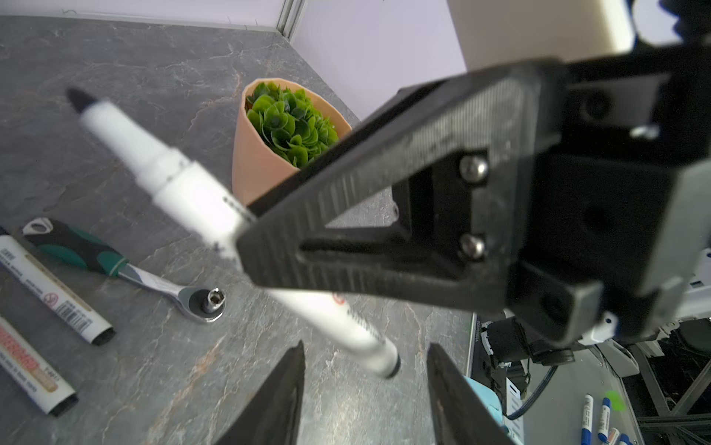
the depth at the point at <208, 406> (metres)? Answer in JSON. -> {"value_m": 0.208}
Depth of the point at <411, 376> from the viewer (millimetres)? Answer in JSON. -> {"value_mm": 333}
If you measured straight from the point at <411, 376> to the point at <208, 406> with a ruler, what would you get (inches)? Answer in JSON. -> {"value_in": 9.3}
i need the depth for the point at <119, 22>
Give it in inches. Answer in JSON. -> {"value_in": 13.9}
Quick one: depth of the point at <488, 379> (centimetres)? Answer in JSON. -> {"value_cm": 40.6}
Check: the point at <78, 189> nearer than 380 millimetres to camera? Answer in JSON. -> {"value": true}
